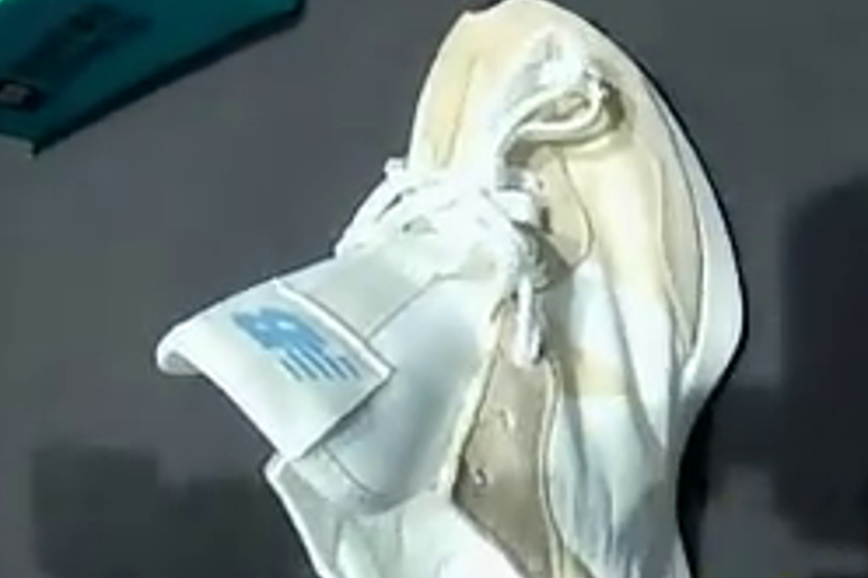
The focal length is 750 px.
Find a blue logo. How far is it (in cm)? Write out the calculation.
Location: (306, 348)
Edges: (258, 308), (339, 381)
Apparent size = √((339 - 258)² + (381 - 308)²) = 109 px
True size ≈ 2.3 cm
Depth = focal length × true size / apparent size = 750 × 2.3 / 109 = 15.8 cm
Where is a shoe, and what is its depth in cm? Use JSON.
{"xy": [477, 387], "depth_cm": 17.0}
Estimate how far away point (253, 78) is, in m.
0.407
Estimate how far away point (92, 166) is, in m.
0.529
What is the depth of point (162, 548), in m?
0.430
